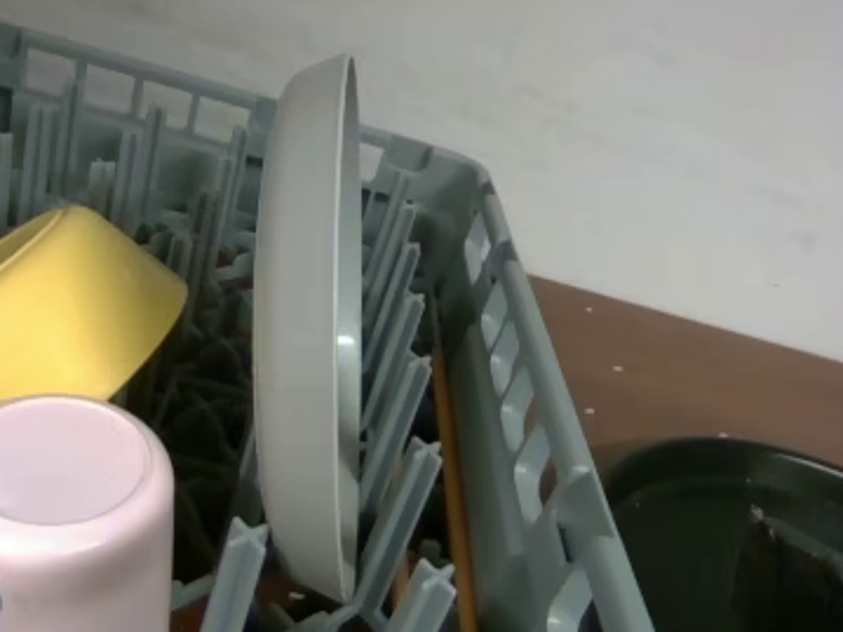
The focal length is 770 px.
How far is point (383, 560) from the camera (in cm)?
27.9
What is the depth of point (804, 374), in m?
0.640
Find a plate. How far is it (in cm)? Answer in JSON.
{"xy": [311, 341], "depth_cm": 19.7}
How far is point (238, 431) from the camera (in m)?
0.354
